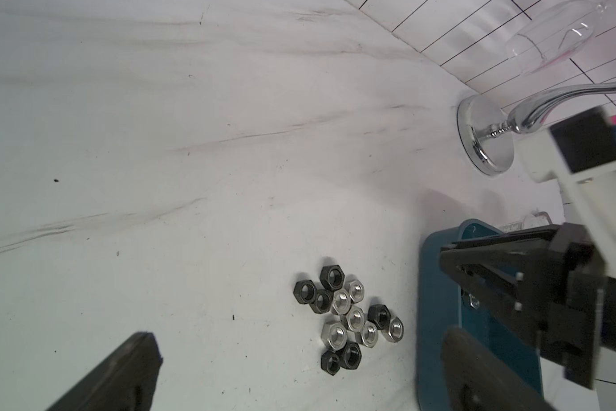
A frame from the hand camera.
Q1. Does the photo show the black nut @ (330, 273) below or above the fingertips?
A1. above

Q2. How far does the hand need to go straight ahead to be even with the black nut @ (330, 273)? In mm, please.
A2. 191 mm

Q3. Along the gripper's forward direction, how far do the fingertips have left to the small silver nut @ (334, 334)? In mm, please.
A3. 149 mm

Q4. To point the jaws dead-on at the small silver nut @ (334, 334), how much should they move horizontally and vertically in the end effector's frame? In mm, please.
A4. right by 50 mm, down by 202 mm

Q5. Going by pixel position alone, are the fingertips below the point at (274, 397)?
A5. no

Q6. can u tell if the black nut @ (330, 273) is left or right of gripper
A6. right

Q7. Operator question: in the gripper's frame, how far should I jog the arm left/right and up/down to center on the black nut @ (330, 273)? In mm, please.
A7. right by 50 mm, down by 161 mm

